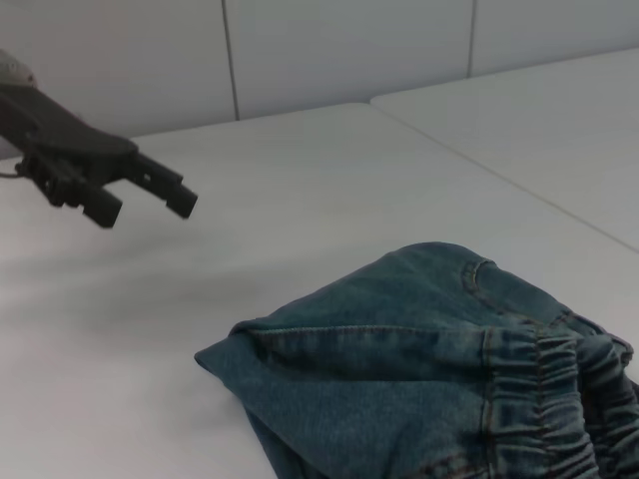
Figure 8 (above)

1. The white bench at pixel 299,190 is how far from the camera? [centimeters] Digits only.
63.1
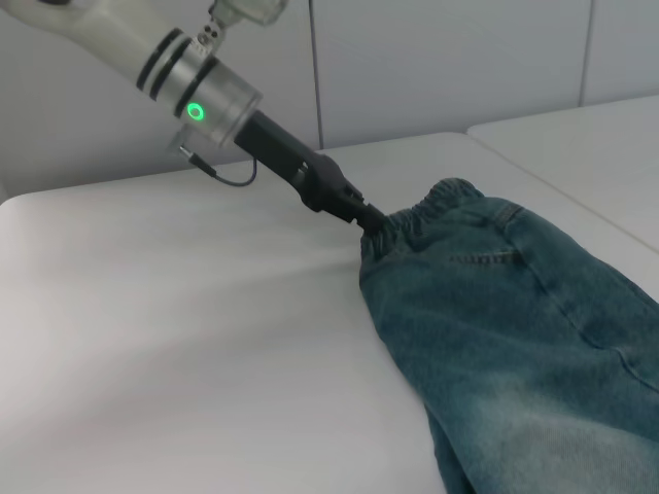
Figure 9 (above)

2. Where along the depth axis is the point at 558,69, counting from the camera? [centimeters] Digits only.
83.7
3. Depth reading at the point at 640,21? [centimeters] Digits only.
83.6
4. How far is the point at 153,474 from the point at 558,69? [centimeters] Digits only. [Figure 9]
72.7
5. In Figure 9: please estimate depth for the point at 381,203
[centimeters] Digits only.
64.7
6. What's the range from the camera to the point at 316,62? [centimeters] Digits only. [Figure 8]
83.8
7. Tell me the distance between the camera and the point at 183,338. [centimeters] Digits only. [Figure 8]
42.3
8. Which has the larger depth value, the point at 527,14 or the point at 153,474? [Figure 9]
point at 527,14
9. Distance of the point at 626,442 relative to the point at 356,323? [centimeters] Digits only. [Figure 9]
19.4
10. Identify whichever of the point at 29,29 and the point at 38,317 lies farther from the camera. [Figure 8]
point at 29,29
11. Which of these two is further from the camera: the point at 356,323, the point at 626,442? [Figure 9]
point at 356,323
